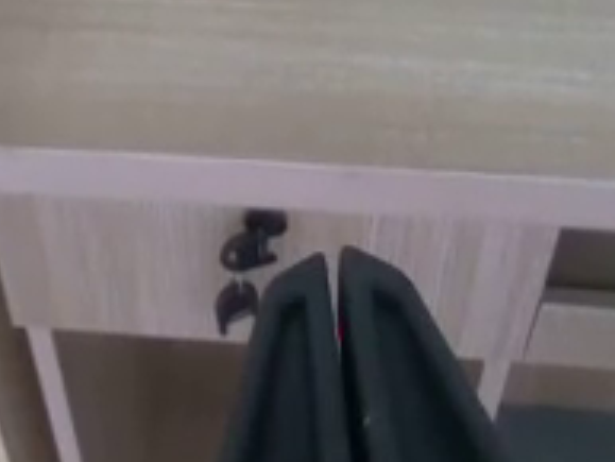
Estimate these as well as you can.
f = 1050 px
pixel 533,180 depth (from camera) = 43.9 cm
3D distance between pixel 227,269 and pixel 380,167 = 9.5 cm
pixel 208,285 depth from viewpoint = 50.5 cm
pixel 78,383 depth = 61.9 cm
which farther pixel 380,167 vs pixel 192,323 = pixel 192,323
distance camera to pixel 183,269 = 49.6 cm
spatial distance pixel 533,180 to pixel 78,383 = 31.2 cm
